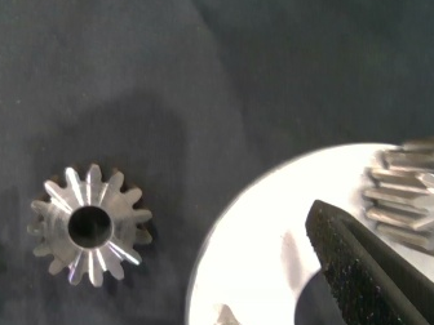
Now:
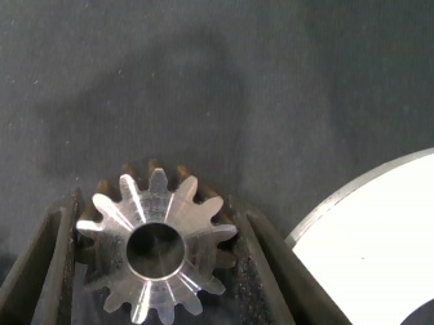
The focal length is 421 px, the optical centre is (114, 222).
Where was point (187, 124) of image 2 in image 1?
[136, 133]
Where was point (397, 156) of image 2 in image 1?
[294, 156]
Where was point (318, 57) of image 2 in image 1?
[231, 82]
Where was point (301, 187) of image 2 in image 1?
[225, 181]
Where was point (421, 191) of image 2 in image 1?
[312, 181]
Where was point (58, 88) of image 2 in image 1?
[36, 106]
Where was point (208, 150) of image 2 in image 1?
[153, 153]
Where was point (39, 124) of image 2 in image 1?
[21, 134]
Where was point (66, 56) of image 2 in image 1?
[42, 82]
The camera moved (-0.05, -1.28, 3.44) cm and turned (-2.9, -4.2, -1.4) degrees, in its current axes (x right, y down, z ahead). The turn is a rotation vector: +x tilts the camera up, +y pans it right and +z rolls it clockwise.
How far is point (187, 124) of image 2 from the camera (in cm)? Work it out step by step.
In image 1: (136, 133)
Lens distortion: small
Corrected for the turn = (136, 133) rotated by (2.9, 4.2, 1.4) degrees = (170, 111)
Shift in x = 170 - 187 = -17 px
Pixels from centre = 170 - 114 = 56 px
Depth = (focal length · move right - pixels from centre · move ahead) / shift = (421 · (-0.05) - 56 · 3.44) / (-17) = (-21.05 - 192.64) / (-17) = -213.69 / (-17) = 12.6 cm
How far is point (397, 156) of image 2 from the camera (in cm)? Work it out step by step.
In image 1: (294, 156)
Lens distortion: small
Corrected for the turn = (294, 156) rotated by (2.9, 4.2, 1.4) degrees = (336, 136)
Shift in x = 336 - 397 = -61 px
Pixels from centre = 336 - 114 = 222 px
Depth = (focal length · move right - pixels from centre · move ahead) / shift = (421 · (-0.05) - 222 · 3.44) / (-61) = (-21.05 - 763.68) / (-61) = -784.73 / (-61) = 12.9 cm
